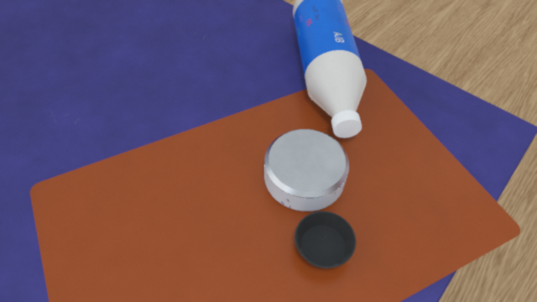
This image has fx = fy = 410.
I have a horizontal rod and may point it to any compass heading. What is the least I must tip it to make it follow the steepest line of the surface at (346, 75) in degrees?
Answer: 28
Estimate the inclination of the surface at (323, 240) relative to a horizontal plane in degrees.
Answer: 0
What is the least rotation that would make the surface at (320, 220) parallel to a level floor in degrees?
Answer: 70
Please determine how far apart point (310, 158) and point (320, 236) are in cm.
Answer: 7.8
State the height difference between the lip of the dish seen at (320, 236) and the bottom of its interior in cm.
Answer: 1.5
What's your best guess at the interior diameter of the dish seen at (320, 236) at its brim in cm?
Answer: 5.3
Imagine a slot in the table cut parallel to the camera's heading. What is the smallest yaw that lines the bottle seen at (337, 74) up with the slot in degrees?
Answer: 6
